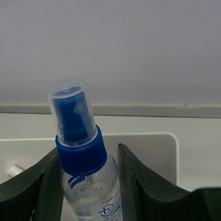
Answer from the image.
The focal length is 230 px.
(1) Is the organizer near (x=145, y=148) left or right of the gripper, and by how much? (Unit: cm)
Solution: 4.3 cm to the right
(2) What's the forward offset of the organizer near (x=145, y=148) from the fingertips along the tool axis? (Unit: cm)
Solution: roughly 2.4 cm
